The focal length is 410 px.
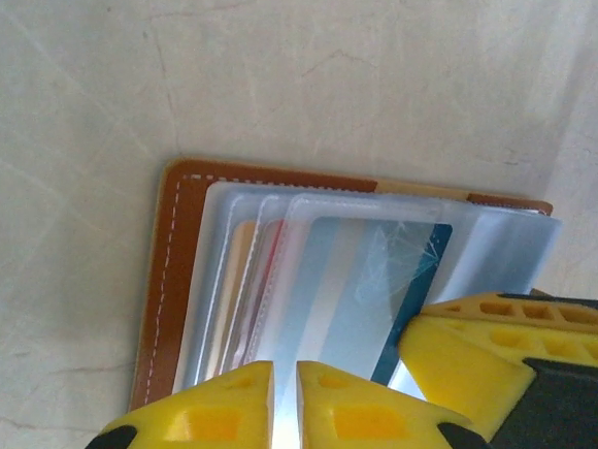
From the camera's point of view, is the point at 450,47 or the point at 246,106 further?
the point at 450,47

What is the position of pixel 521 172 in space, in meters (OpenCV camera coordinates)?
(0.085, -0.020, 0.157)

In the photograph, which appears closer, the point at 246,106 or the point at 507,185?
the point at 246,106

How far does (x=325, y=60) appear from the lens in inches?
3.65

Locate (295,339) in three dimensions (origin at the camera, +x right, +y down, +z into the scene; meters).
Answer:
(-0.001, 0.035, 0.124)

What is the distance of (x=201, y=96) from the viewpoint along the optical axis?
0.081 meters

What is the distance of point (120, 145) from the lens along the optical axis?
7.7 centimetres

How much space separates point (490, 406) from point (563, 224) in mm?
127

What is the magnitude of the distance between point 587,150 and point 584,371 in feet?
0.376

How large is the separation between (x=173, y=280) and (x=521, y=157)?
132mm

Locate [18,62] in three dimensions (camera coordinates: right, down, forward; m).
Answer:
(-0.045, -0.026, 0.063)

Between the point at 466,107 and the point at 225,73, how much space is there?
0.259ft

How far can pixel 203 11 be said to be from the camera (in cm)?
7.5

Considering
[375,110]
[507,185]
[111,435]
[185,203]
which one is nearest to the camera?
[111,435]

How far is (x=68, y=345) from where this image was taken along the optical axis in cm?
8.8

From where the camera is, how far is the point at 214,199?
90mm

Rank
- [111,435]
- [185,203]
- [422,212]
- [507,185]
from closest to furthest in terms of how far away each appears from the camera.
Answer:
[111,435]
[185,203]
[422,212]
[507,185]

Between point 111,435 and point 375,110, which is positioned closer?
point 111,435

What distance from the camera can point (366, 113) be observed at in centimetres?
10.5

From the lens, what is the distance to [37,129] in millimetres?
68

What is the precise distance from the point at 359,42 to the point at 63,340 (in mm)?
95

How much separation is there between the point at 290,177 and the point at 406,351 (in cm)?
7.5

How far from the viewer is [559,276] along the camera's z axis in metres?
0.223
